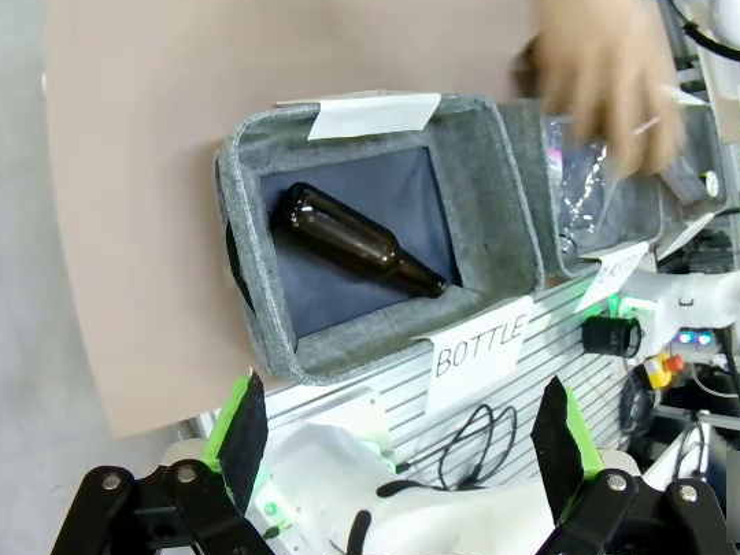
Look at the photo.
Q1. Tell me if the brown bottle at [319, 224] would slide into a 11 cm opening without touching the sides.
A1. Yes.

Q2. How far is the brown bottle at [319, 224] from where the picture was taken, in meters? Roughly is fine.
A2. 0.43 m.

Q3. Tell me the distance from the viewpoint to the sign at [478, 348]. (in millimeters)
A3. 466 mm.

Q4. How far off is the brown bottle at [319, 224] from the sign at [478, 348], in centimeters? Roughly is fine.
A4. 19 cm.

